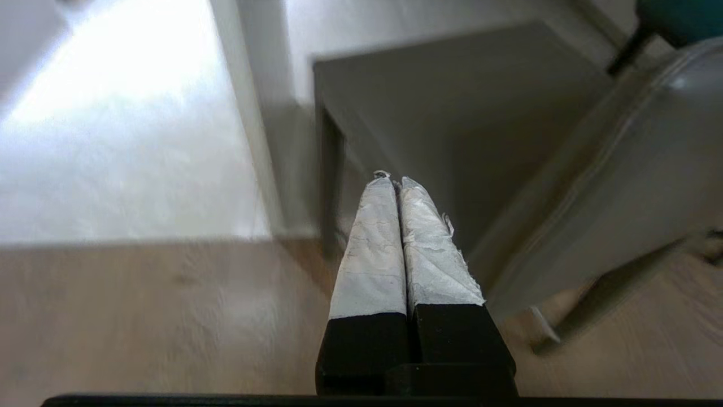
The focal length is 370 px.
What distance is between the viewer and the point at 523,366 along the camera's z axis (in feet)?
2.702

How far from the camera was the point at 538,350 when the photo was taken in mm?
831

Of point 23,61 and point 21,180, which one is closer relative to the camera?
point 21,180

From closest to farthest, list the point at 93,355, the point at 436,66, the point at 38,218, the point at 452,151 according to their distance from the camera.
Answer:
the point at 452,151, the point at 436,66, the point at 93,355, the point at 38,218

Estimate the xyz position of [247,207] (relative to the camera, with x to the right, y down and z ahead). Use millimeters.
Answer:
(-326, -2, 1063)

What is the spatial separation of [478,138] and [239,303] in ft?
2.302

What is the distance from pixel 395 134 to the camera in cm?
42.9

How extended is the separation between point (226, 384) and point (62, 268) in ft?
1.791

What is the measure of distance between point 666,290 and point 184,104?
1.625 meters

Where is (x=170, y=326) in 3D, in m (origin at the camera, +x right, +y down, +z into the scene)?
(-0.443, 0.274, 0.850)

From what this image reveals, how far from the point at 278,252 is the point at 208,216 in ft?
0.782

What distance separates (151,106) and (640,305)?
1.658 m

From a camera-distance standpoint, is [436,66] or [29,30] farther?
[29,30]

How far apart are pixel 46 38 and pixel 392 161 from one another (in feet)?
6.044

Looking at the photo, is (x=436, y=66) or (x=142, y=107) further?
(x=142, y=107)

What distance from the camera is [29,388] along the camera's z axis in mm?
765

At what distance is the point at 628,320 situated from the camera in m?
0.898

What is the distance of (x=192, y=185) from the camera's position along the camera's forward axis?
1.107 meters

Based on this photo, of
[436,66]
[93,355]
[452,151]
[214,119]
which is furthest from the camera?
[214,119]

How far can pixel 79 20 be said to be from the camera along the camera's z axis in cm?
172.6

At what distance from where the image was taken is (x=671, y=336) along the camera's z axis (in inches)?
34.44

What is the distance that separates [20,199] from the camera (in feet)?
3.477

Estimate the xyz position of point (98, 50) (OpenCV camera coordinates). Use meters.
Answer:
(-1.131, -0.684, 1.571)
